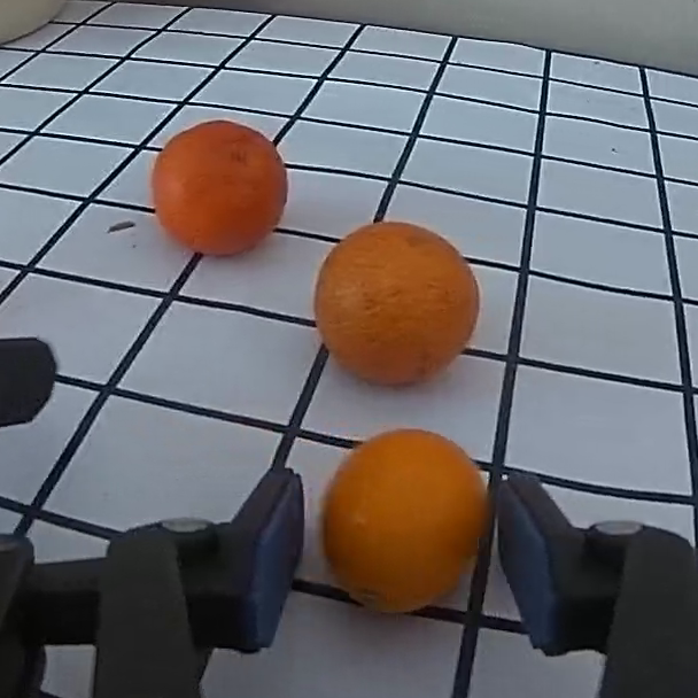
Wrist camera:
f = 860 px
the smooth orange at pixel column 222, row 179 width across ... 40mm
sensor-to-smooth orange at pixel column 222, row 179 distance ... 234mm
